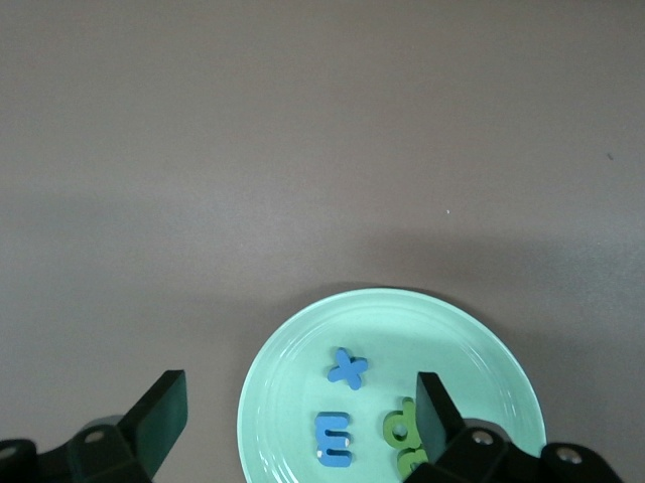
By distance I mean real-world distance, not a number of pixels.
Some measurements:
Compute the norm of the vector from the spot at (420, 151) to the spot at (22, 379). About 37.4 centimetres.
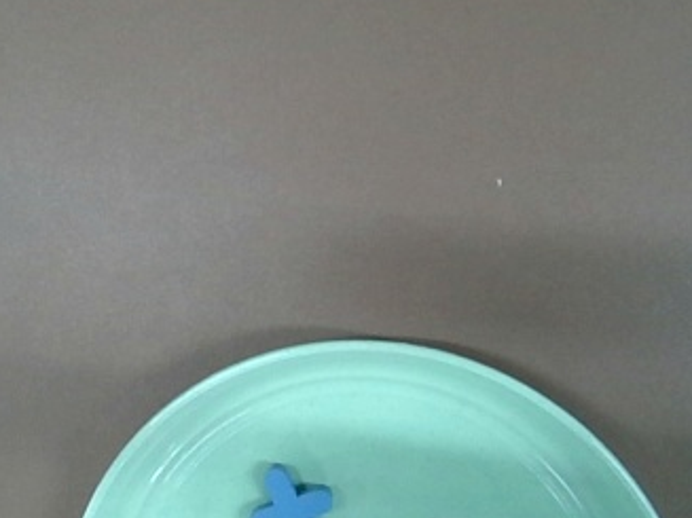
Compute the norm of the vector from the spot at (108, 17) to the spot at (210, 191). About 7.5 centimetres.
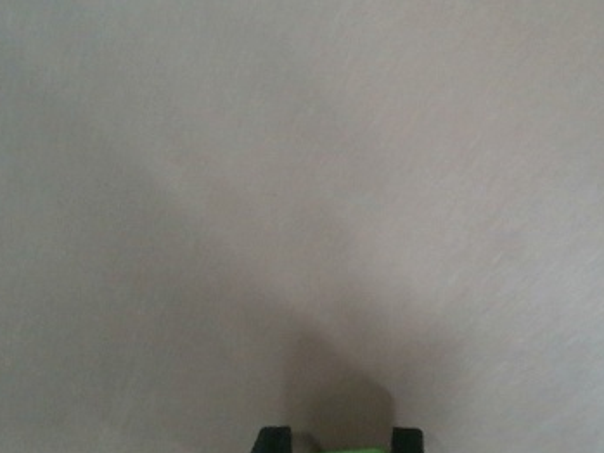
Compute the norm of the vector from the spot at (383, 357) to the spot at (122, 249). About 6.6 centimetres.
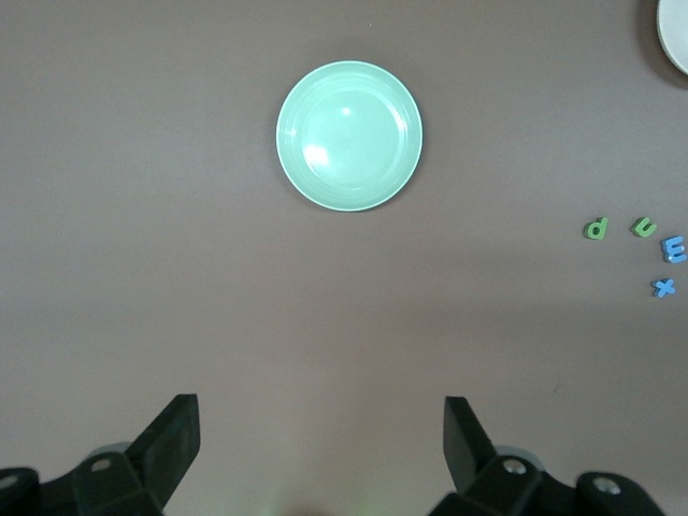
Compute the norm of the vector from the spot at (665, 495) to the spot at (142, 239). About 90.9 centimetres.
